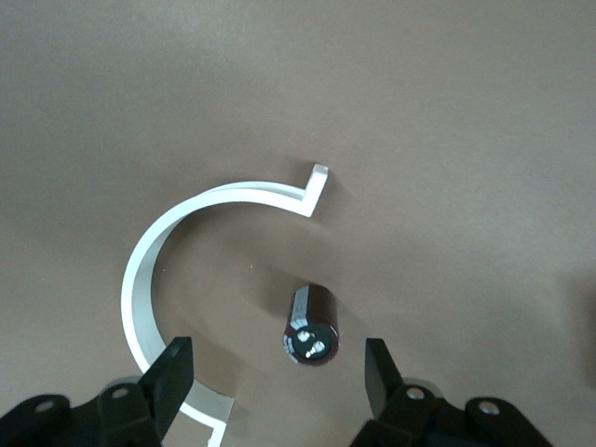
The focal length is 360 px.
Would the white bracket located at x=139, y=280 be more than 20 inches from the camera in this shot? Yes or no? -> no
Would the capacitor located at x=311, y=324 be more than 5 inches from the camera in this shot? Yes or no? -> yes
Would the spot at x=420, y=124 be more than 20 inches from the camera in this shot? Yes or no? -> no
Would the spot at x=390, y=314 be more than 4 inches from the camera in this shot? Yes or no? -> yes
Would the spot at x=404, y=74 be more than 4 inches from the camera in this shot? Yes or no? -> yes
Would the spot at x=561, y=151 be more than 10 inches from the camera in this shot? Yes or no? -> no
